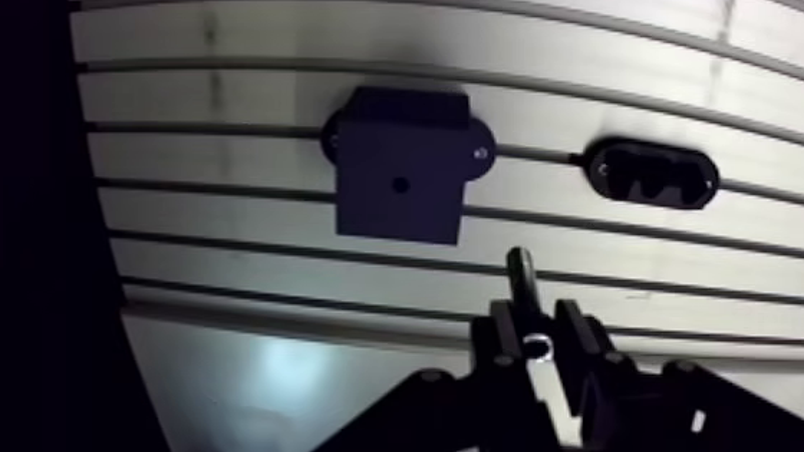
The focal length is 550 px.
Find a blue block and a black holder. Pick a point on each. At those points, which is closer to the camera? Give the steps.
Blue block: pixel (401, 167), depth ≈ 30.7 cm
Black holder: pixel (652, 172), depth ≈ 35.5 cm
Compare the depths: 30.7 < 35.5
Answer: blue block
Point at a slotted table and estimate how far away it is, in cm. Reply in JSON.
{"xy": [778, 267], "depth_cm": 41.3}
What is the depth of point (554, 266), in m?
0.424
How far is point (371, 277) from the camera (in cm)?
43.8
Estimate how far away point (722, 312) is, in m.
0.442
